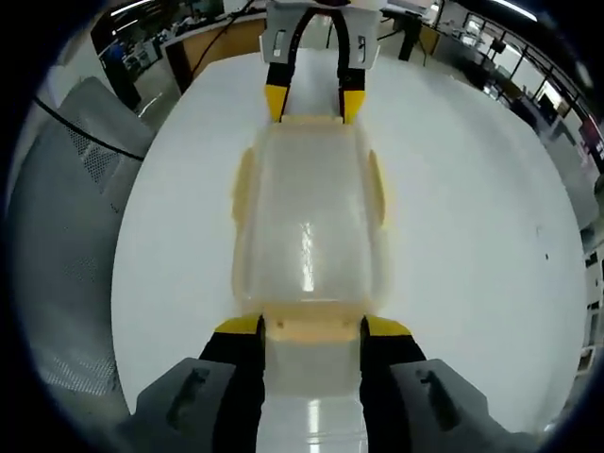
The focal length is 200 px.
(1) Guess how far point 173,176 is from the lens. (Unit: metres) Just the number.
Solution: 0.167
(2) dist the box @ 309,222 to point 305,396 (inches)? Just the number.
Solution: 5.0
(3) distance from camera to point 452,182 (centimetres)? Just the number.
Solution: 17.1
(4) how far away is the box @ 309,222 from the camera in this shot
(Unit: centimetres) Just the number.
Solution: 13.8
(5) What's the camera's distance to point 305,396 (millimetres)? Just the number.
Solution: 103
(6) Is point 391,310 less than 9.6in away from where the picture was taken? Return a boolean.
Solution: True
